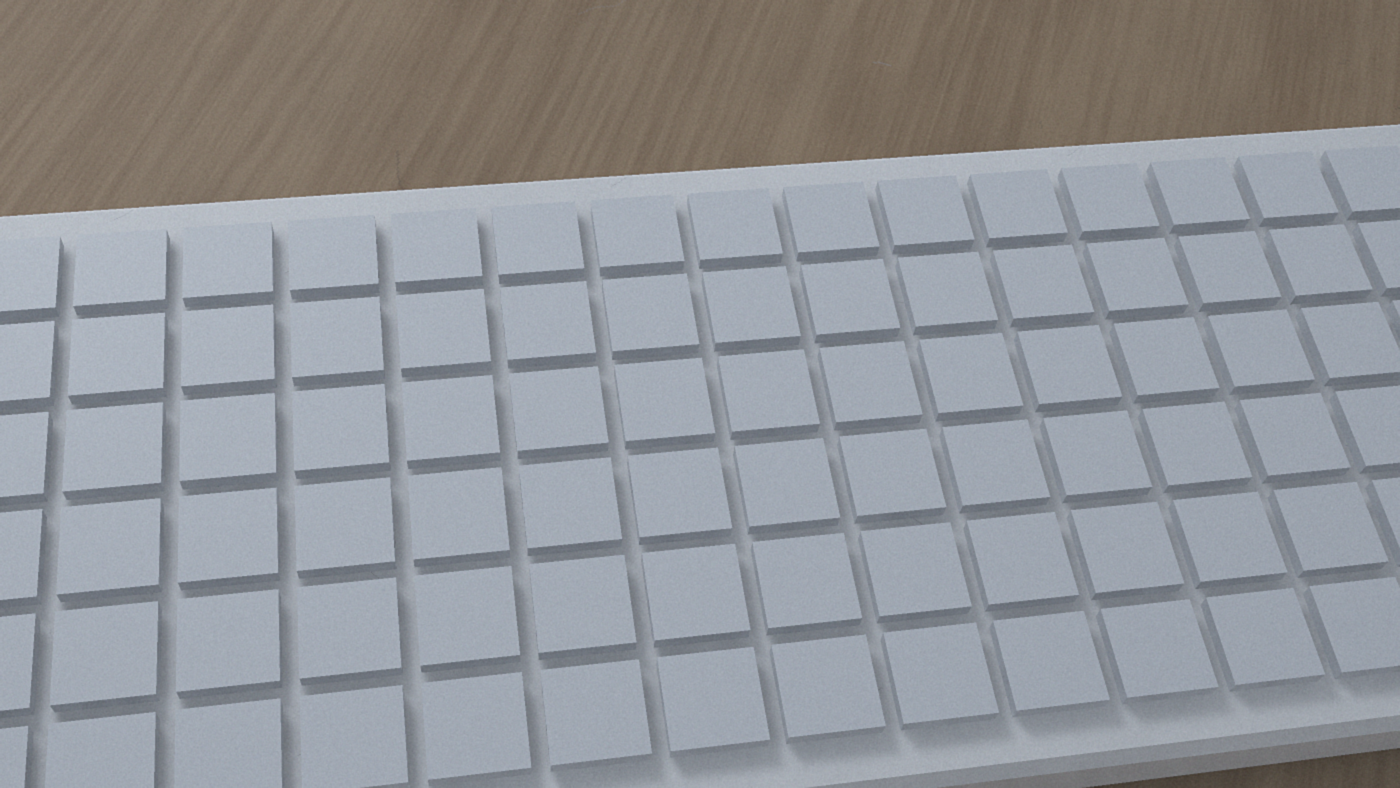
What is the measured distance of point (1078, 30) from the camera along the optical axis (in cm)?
37.6

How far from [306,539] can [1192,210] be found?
7.18 inches

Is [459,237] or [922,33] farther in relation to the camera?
[922,33]

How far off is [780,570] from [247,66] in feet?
0.541

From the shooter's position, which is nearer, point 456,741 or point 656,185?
point 456,741

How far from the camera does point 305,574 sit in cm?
27.3

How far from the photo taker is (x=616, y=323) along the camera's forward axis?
302 millimetres

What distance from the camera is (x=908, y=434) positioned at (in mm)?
295

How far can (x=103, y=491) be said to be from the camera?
0.278 meters

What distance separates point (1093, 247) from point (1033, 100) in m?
0.056

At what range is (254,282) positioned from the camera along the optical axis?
0.987 ft

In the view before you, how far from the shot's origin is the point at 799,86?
1.181 feet

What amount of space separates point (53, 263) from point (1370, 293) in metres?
0.251

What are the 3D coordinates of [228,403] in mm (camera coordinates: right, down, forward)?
(-82, 2, 287)

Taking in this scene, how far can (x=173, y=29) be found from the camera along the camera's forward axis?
0.354m

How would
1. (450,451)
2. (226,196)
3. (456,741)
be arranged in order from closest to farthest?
(456,741) < (450,451) < (226,196)

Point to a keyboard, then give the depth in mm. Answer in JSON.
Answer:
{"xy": [713, 476], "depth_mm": 287}

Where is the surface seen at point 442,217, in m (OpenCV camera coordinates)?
(-0.049, -0.033, 0.312)
